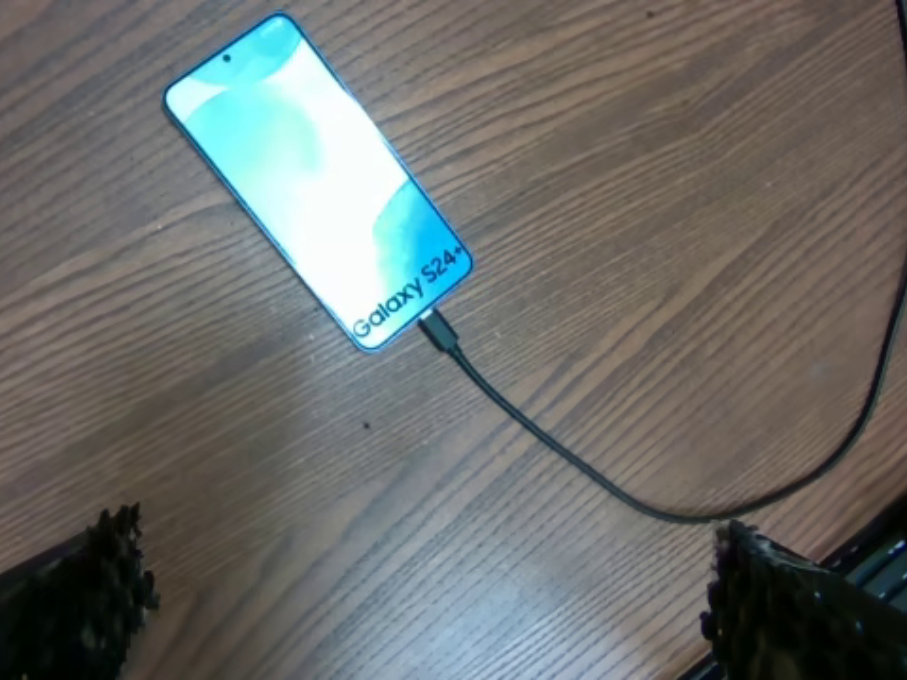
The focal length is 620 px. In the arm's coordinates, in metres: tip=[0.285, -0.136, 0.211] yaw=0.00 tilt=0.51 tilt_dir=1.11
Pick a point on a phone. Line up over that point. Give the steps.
Phone: pixel (267, 112)
Where the gripper would land: (325, 404)
Offset right in the image ≈ -0.030 m
Offset up in the image ≈ 0.142 m
Image right, in the arm's axes = (cos(yaw), sin(yaw)) = (cos(0.00), sin(0.00)) = (1.000, 0.000)
Image up, in the arm's axes = (-sin(yaw), cos(yaw)) = (0.000, 1.000)
Move = offset right · image right + offset up · image up = -0.030 · (1.000, 0.000) + 0.142 · (0.000, 1.000) = (-0.030, 0.142) m
Target = tip + move = (0.285, -0.136) + (-0.030, 0.142) = (0.255, 0.006) m
Distance to move = √((-0.030)² + 0.142²) = 0.145 m
Lined up before the move (within 0.02 m)? 0.145 ≥ 0.02, so no
